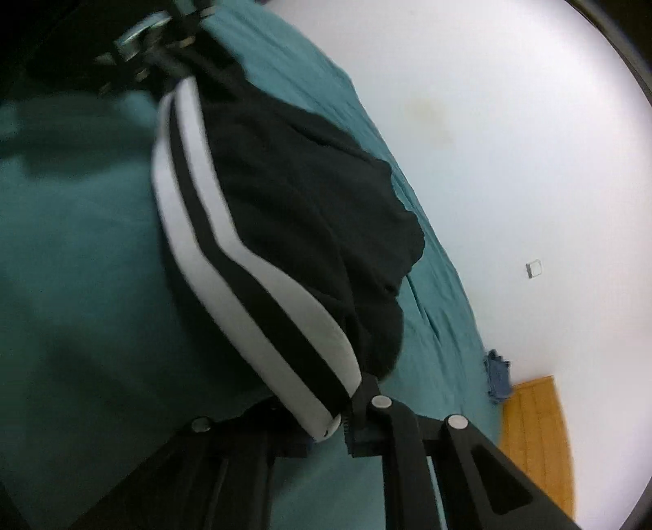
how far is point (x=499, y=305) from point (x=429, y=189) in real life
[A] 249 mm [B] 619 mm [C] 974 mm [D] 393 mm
[B]
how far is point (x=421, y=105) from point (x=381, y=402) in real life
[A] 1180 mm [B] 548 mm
[A]
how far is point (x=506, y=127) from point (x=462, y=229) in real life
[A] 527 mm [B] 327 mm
[A]
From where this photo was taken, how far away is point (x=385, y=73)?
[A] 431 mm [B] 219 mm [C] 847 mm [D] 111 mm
[C]
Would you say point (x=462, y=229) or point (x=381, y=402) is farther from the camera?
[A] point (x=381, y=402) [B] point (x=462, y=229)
[B]
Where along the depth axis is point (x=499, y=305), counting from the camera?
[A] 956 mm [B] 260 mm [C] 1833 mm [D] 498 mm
[A]
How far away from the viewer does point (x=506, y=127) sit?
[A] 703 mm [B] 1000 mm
[A]
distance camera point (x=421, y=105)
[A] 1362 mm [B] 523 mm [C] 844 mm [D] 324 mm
[C]
